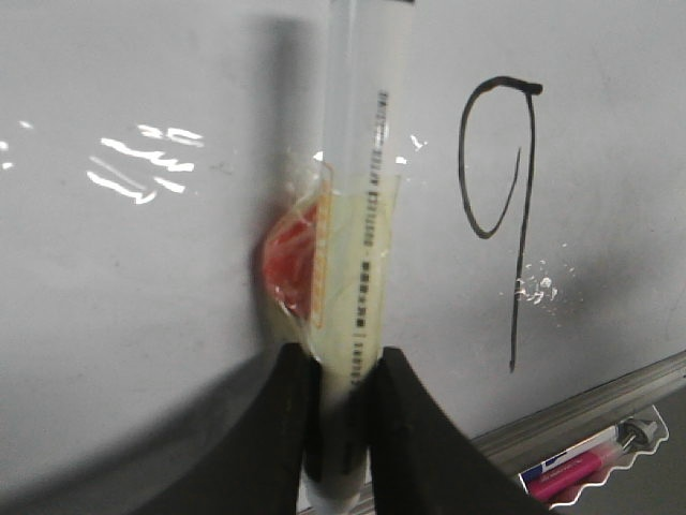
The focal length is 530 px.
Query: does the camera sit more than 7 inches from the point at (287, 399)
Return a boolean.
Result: false
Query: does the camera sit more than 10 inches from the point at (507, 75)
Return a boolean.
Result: false
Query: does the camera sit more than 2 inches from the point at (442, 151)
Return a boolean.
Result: true
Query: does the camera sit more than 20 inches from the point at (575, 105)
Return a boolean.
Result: false
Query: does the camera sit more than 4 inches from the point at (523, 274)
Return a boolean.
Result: true
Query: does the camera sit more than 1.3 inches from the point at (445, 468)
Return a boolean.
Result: true
